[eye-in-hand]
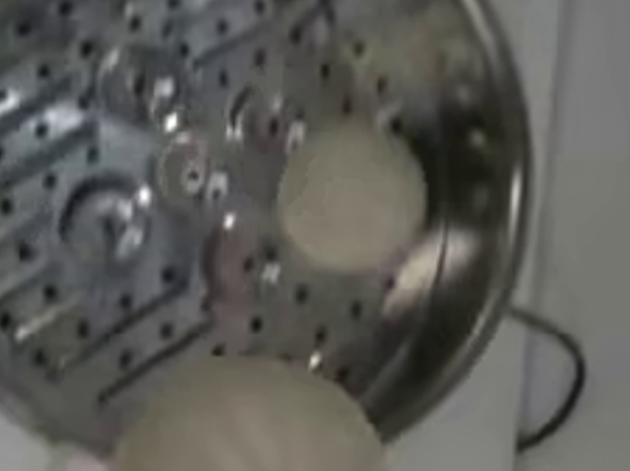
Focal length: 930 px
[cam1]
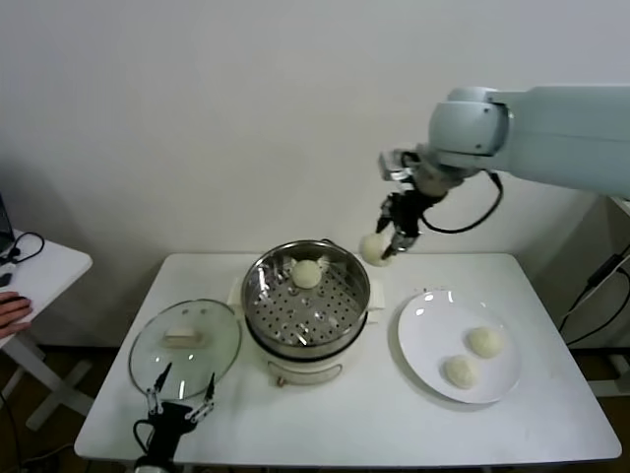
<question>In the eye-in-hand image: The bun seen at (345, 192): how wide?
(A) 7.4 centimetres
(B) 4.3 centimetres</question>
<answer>(A)</answer>
